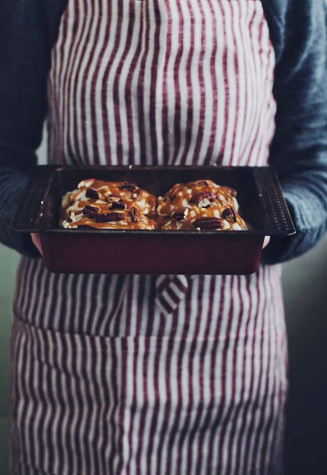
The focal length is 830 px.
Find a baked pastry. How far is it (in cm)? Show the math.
Location: (108, 207)
Edge pixels: (62, 206), (155, 207)
Span in the image = √((155 − 62)² + (207 − 206)²) = 93 px
Physical span ≈ 10.4 cm
Depth = focal length × physical span ÷ span in the image = 830 × 10.4 ÷ 93 = 92.8 cm
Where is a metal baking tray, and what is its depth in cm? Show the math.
Location: (153, 241)
Edge pixels: (11, 225), (291, 222)
Span in the image = √((291 − 11)² + (225 − 222)²) = 280 px
Physical span ≈ 28.9 cm
Depth = focal length × physical span ÷ span in the image = 830 × 28.9 ÷ 280 = 85.7 cm
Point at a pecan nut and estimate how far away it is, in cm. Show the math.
Location: (208, 223)
Edge pixels: (193, 223), (223, 224)
Span in the image = √((223 − 193)² + (224 − 223)²) = 30 px
Physical span ≈ 3.2 cm
Depth = focal length × physical span ÷ span in the image = 830 × 3.2 ÷ 30 = 88.5 cm
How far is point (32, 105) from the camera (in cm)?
107.5
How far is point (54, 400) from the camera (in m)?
1.058
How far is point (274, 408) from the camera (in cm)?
106.9
